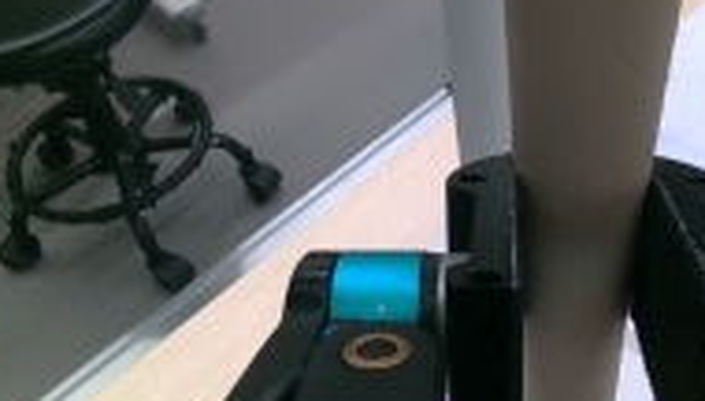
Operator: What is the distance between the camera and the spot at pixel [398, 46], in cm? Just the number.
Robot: 167.1
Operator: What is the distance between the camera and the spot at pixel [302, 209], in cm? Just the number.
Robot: 140.9
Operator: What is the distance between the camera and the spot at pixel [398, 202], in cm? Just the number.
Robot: 52.8
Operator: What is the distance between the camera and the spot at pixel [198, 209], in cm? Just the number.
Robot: 145.1
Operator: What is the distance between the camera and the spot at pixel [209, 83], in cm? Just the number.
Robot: 167.8
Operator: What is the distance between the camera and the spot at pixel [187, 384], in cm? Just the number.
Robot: 46.3
